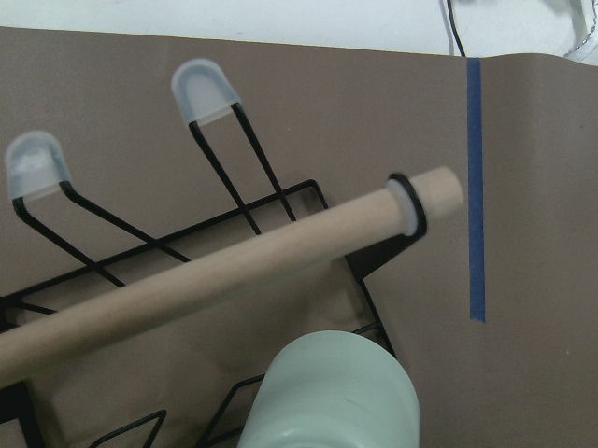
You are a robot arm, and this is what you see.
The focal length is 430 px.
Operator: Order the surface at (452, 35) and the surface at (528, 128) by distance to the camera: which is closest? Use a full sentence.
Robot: When the surface at (452, 35) and the surface at (528, 128) are compared by distance to the camera, the closer is the surface at (528, 128).
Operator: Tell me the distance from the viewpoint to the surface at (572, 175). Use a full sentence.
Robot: The surface at (572, 175) lies at roughly 31.0 centimeters from the camera.
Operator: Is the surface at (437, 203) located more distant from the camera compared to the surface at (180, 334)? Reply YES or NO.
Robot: NO.
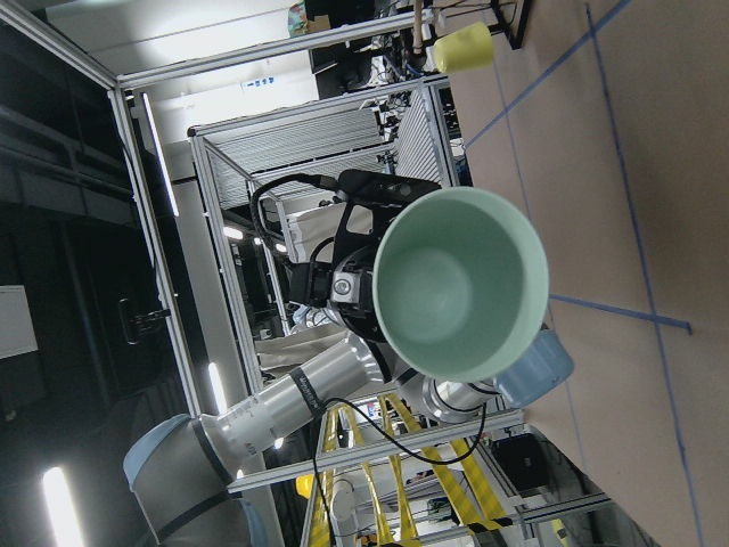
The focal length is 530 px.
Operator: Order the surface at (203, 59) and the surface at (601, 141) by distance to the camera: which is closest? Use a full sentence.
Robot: When the surface at (203, 59) and the surface at (601, 141) are compared by distance to the camera, the closer is the surface at (601, 141).
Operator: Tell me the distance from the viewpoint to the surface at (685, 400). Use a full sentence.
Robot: The surface at (685, 400) lies at roughly 69.0 centimeters from the camera.
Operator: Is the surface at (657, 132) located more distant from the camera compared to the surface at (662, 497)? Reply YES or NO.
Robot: NO.
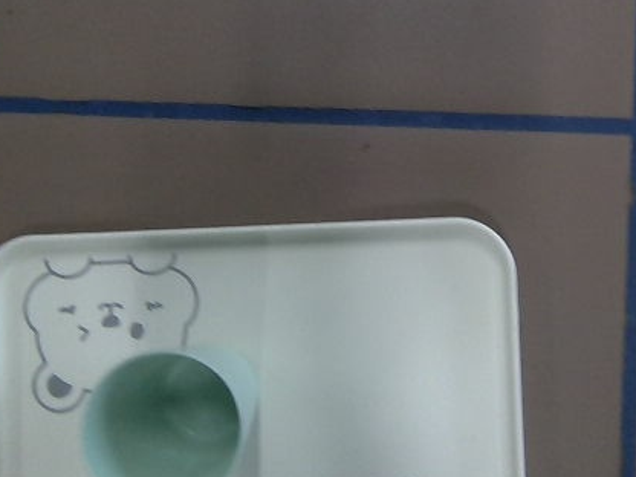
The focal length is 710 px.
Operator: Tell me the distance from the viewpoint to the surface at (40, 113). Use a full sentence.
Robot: The surface at (40, 113) lies at roughly 43.4 centimeters from the camera.
